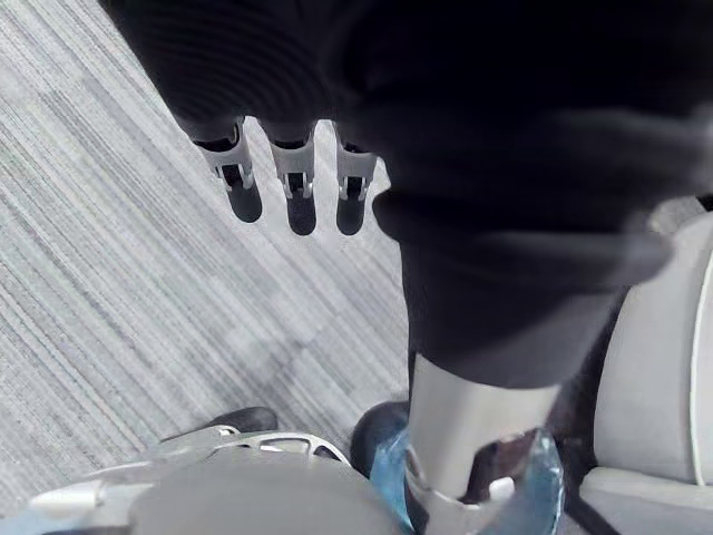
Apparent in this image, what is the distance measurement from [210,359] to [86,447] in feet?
0.59

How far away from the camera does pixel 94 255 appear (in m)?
0.50

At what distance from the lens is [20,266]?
465 millimetres

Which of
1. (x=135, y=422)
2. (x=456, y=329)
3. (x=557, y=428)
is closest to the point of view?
(x=456, y=329)

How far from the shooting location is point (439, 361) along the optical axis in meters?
0.07

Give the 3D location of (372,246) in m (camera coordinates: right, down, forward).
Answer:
(0.014, -0.061, 0.663)

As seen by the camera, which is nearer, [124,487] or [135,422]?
[124,487]

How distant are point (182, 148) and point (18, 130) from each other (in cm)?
22.1

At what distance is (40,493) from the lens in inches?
16.36

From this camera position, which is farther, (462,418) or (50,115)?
(50,115)

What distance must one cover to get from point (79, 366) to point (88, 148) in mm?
331

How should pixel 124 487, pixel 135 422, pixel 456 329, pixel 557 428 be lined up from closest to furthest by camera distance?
pixel 456 329 → pixel 124 487 → pixel 135 422 → pixel 557 428

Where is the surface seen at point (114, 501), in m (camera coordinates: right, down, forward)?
(-0.090, 0.080, 0.121)

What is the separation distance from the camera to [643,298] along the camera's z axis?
687 millimetres

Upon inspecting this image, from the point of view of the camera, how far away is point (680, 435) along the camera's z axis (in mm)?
489

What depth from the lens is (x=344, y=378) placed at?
58.5 cm

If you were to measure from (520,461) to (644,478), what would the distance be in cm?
63.3

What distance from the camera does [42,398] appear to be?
17.34 inches

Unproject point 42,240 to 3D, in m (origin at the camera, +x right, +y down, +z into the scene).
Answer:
(-0.460, -0.054, 0.481)

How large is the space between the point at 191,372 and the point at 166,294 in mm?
125

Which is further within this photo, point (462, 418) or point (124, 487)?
point (124, 487)

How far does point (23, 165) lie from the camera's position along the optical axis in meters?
0.49

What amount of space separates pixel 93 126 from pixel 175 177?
141 millimetres
